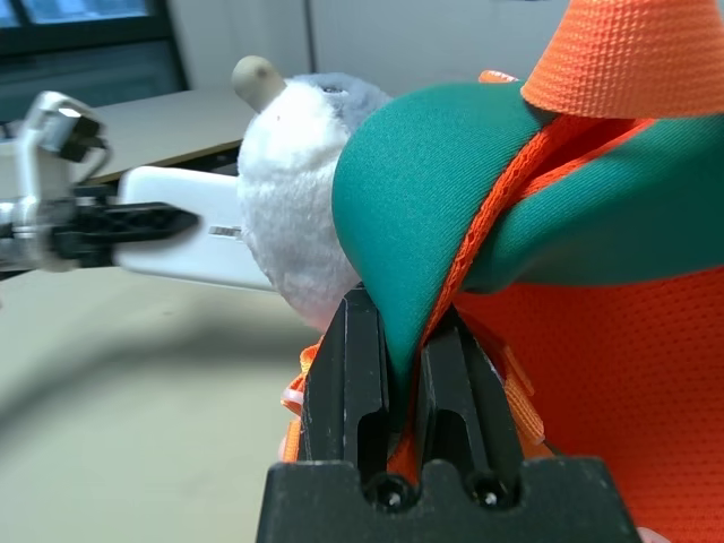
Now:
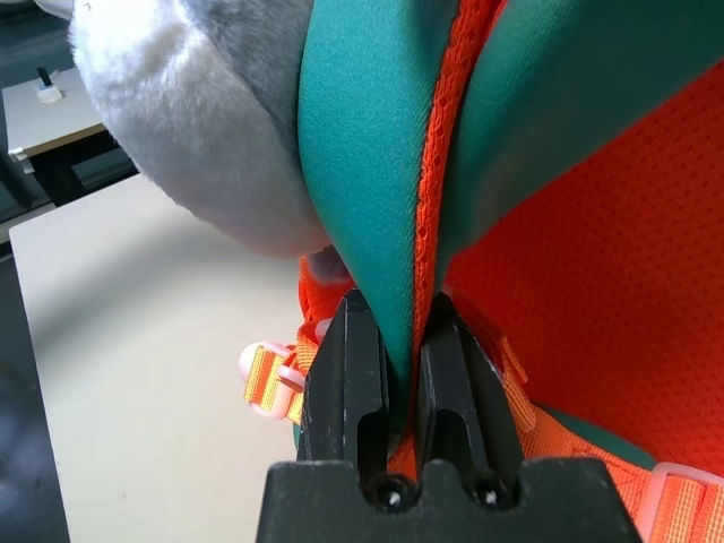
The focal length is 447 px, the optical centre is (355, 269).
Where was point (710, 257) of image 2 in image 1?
hidden
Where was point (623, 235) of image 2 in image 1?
hidden
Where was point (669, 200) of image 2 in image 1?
hidden
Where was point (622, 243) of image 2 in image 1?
hidden
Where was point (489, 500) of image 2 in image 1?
on the gripper
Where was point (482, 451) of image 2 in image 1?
on the gripper
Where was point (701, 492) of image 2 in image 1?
out of view
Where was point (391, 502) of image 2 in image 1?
on the gripper
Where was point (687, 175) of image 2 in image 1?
hidden
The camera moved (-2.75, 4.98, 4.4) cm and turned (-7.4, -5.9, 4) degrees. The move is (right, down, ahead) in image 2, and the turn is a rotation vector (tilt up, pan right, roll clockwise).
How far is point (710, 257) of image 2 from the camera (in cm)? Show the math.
In image 1: hidden, so can't triangulate
Estimated depth ~ 12.4 cm
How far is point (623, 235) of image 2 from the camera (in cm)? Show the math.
In image 1: hidden, so can't triangulate
Estimated depth ~ 13.5 cm
